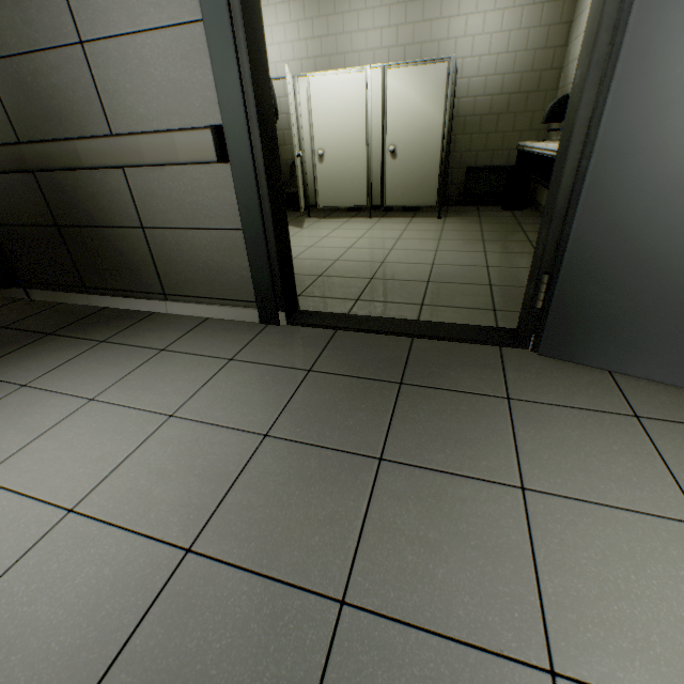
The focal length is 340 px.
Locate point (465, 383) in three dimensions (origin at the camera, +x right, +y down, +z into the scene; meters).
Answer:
(0.62, 0.21, 1.71)

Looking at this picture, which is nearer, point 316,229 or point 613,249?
point 613,249

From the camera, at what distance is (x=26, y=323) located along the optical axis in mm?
2633

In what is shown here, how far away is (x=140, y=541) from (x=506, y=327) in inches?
84.4

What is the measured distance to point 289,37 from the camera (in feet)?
18.8

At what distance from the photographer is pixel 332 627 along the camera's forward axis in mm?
872

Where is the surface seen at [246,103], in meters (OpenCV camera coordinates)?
(-0.49, -1.23, 1.76)

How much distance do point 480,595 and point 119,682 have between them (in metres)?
0.91

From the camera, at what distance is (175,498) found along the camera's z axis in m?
1.22

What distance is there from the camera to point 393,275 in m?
3.16

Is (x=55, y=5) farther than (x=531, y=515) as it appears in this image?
Yes

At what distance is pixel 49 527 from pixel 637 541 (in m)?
1.87

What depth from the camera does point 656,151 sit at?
1.27m

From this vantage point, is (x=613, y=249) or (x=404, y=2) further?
(x=404, y=2)

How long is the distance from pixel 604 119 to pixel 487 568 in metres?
1.64

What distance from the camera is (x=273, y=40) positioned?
580 cm

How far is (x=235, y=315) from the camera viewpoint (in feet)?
8.11

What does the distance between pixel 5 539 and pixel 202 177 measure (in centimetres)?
189

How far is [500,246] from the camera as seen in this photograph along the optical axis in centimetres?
380

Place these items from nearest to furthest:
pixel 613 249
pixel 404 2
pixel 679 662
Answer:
1. pixel 679 662
2. pixel 613 249
3. pixel 404 2

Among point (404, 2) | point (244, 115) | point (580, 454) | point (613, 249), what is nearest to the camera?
point (580, 454)

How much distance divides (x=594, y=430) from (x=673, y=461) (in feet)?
0.80

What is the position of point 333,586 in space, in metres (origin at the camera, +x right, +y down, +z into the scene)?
(-0.02, 0.68, 0.95)
